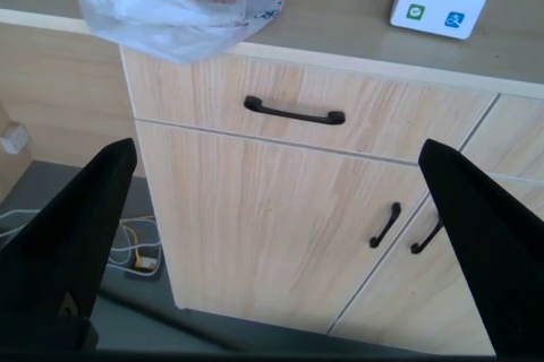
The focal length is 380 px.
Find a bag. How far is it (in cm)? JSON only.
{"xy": [184, 22], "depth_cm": 35.6}
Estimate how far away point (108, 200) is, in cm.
10.4
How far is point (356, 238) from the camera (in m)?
0.662
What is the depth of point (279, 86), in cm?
45.1
